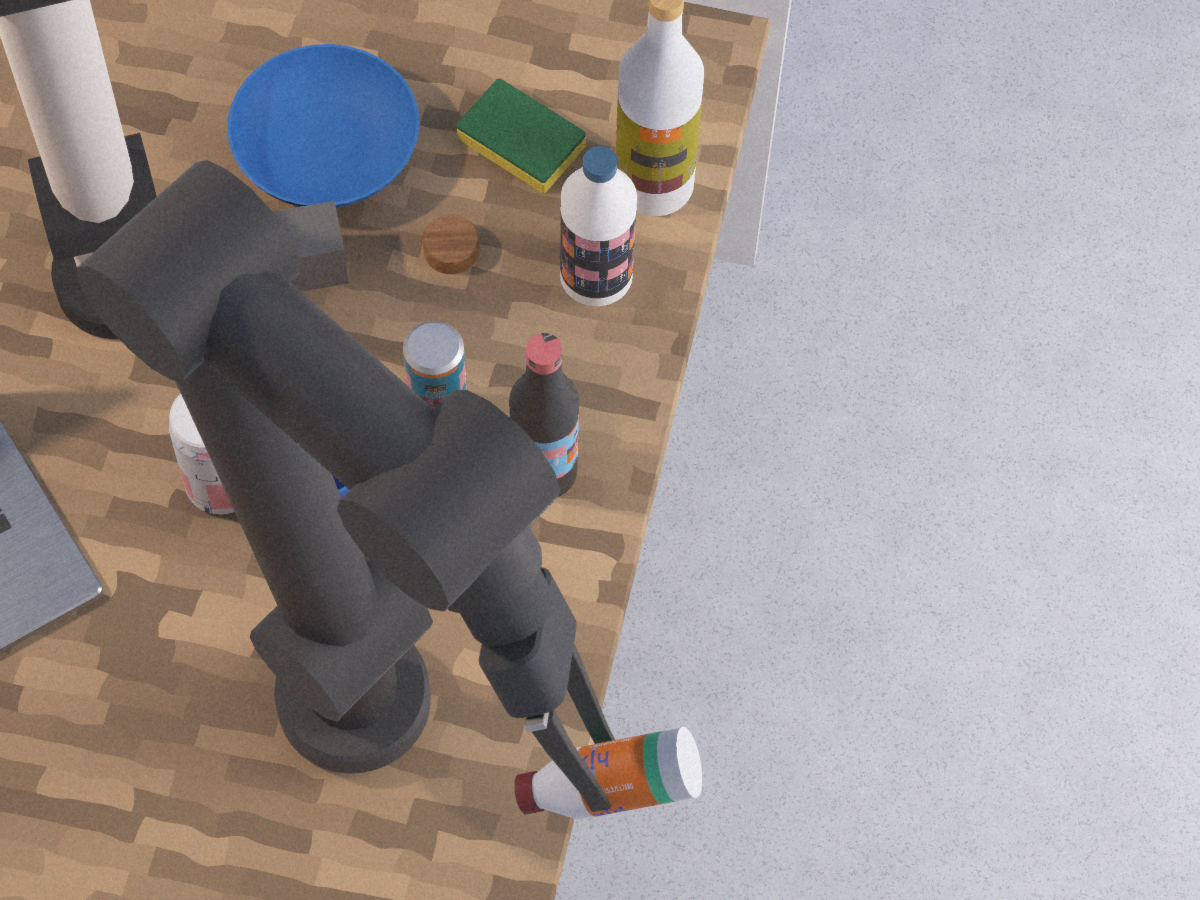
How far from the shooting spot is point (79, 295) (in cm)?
249.7

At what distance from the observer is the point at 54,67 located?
2.050 meters

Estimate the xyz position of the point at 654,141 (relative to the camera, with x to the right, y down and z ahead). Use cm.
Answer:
(4.9, -27.9, 246.9)

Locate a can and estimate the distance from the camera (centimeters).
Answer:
(434, 361), 236.2 centimeters

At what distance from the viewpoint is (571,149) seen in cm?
258.8

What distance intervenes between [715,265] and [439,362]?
954 mm

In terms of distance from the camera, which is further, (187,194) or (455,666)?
(455,666)

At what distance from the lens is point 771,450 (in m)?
3.156

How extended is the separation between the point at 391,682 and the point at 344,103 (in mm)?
631

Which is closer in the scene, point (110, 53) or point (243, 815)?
point (243, 815)

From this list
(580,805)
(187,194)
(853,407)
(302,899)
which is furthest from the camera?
(853,407)

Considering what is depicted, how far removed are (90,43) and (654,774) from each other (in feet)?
2.276

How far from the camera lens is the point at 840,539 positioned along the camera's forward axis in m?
3.108

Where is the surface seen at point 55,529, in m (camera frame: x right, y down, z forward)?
(-0.482, 0.070, 2.419)

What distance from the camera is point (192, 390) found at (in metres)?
1.879

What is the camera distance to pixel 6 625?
2378 mm

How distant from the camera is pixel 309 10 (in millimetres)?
2682

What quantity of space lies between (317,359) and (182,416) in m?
0.574
